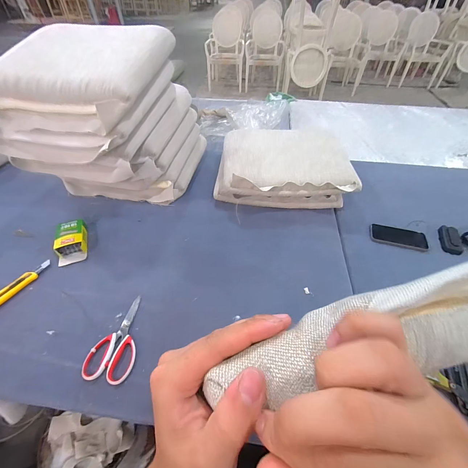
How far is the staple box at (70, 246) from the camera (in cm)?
74.9
